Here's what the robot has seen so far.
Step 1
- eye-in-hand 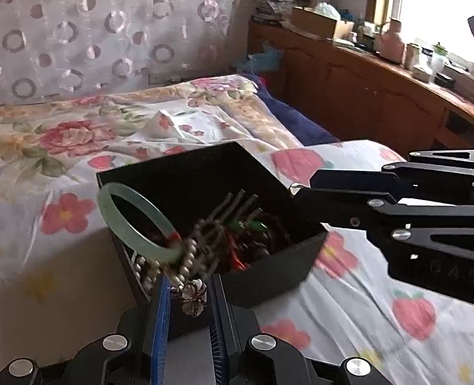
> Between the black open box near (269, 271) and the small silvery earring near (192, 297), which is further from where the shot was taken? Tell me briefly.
The black open box is farther.
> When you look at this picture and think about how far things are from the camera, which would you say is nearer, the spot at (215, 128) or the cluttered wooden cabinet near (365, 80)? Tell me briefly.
It's the spot at (215, 128).
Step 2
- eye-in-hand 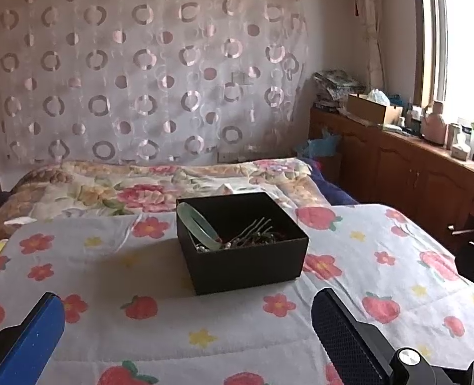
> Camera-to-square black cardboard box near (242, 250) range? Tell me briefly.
Depth: 30.7 cm.
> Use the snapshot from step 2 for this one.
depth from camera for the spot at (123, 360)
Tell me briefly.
Roughly 22.4 cm.
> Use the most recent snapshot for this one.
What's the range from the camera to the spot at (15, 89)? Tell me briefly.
Maybe 164.0 cm.
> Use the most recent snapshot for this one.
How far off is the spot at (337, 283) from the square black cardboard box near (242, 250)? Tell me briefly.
Around 13.6 cm.
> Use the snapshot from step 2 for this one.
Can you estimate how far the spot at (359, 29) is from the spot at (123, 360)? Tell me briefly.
About 258.6 cm.
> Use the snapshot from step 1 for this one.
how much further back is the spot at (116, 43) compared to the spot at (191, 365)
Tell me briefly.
It's 150.8 cm deeper.
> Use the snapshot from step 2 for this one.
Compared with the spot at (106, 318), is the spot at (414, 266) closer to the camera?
No
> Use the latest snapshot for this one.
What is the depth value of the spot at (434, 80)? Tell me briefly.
Approximately 173.0 cm.
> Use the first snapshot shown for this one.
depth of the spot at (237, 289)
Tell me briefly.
17.8 cm from the camera.
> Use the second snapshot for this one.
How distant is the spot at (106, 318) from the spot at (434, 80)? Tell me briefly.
Estimated: 230.3 cm.
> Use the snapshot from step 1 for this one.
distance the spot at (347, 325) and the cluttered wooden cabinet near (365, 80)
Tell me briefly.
It comes to 148.1 cm.
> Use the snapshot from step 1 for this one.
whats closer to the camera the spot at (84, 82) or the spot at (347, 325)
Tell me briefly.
The spot at (347, 325) is closer.
